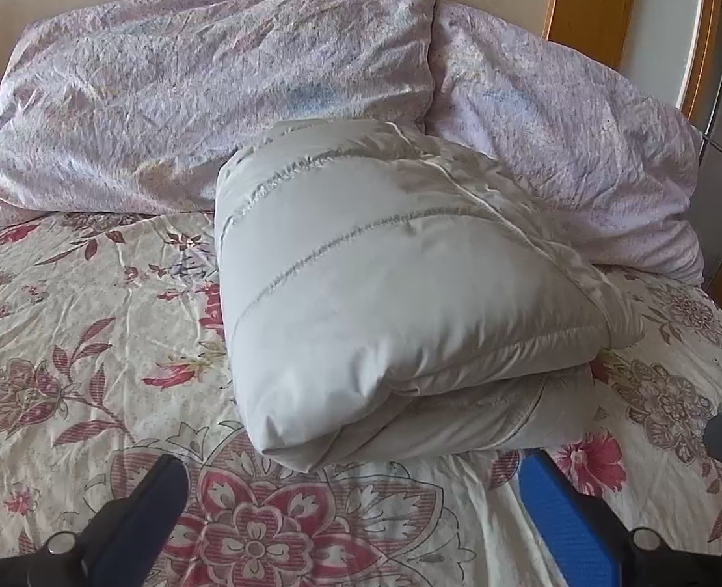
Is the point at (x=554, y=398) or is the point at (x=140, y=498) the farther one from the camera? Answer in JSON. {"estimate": "point at (x=554, y=398)"}
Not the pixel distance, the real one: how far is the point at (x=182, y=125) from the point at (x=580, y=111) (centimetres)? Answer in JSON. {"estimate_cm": 51.5}
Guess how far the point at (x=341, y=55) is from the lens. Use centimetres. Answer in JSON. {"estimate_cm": 41.4}
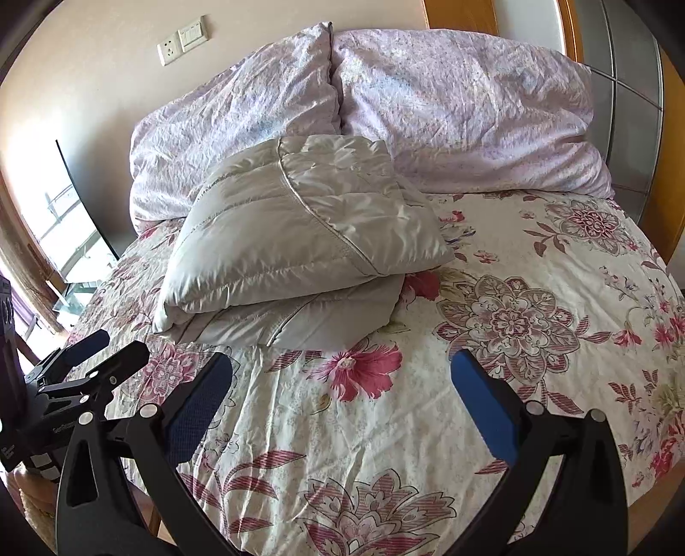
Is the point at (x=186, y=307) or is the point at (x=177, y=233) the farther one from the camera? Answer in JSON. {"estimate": "point at (x=177, y=233)"}
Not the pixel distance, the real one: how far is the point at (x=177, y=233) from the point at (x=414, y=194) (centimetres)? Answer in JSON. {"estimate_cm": 46.7}
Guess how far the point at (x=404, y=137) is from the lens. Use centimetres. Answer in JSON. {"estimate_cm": 38.7}
